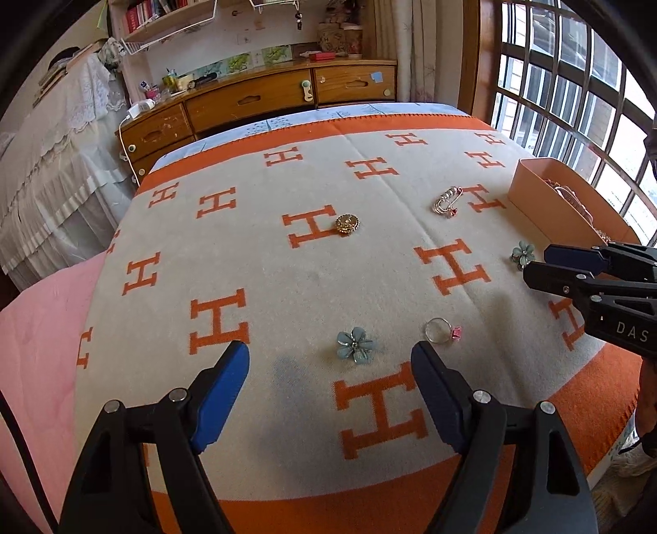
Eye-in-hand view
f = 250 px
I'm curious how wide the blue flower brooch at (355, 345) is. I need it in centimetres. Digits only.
2.0
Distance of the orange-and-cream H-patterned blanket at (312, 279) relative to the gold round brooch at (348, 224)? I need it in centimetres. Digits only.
5.7
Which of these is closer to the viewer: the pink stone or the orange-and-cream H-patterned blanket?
pink stone
